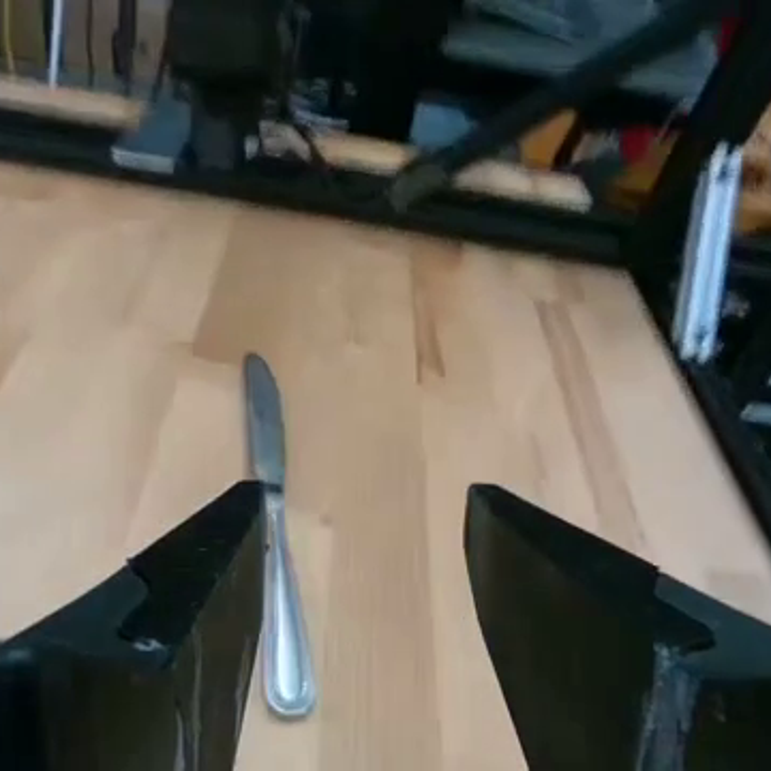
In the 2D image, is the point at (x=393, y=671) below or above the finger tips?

Below

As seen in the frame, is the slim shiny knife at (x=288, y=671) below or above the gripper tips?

Below

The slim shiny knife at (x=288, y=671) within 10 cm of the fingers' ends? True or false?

False

